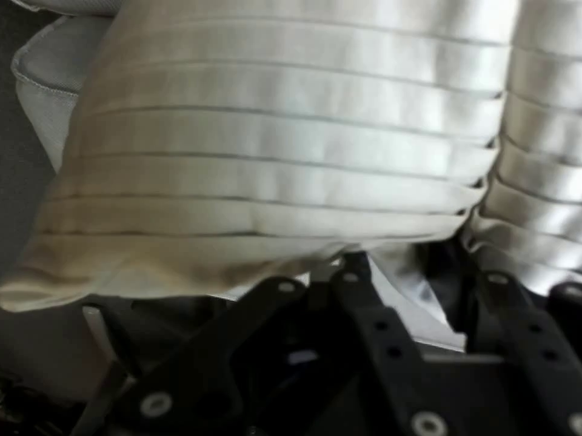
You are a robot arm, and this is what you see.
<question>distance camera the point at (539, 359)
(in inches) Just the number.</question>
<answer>3.3</answer>
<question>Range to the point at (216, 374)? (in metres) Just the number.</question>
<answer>0.088</answer>
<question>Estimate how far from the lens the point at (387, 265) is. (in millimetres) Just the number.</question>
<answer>163</answer>
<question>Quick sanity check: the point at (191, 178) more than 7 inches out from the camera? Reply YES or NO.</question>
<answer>NO.</answer>
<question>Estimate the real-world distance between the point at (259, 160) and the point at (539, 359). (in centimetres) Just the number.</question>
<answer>8.7</answer>
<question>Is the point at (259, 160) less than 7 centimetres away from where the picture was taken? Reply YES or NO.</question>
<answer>NO.</answer>
